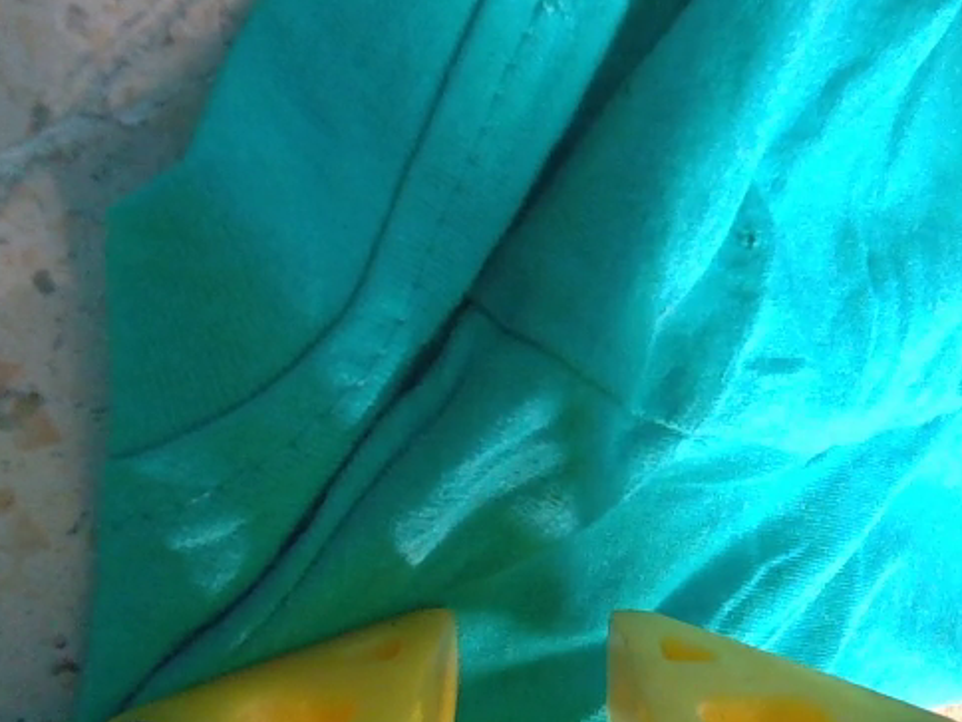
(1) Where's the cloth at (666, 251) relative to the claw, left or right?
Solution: From the hand's current position, the cloth at (666, 251) is to the right.
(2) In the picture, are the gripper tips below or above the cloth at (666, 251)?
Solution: In the picture, the gripper tips are below the cloth at (666, 251).
